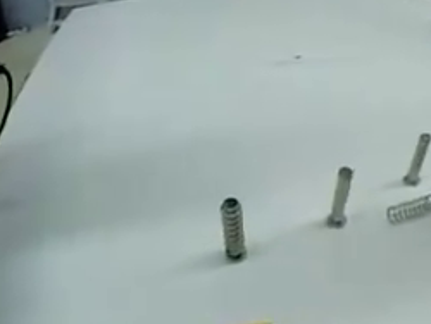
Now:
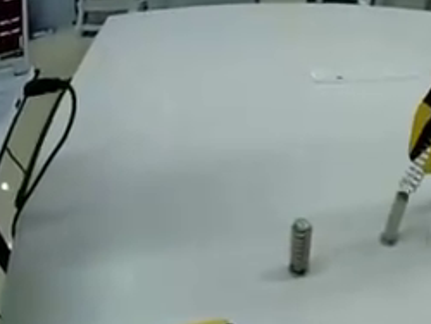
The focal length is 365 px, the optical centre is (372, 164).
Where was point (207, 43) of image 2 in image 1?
[167, 29]
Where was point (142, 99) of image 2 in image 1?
[96, 86]
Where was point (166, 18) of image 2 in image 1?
[129, 6]
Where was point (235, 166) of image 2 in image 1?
[180, 149]
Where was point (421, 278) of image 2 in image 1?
[372, 263]
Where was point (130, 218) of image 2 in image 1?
[73, 205]
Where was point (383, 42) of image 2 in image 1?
[348, 23]
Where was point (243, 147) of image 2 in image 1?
[191, 129]
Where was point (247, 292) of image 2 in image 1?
[182, 280]
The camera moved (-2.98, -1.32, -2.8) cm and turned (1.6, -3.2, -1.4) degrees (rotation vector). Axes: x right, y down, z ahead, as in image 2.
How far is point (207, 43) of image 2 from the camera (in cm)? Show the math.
In image 1: (167, 29)
Lens distortion: too large to triangulate
Depth ≈ 69.4 cm
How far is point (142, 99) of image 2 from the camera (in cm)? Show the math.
In image 1: (96, 86)
Lens distortion: too large to triangulate
Depth ≈ 47.4 cm
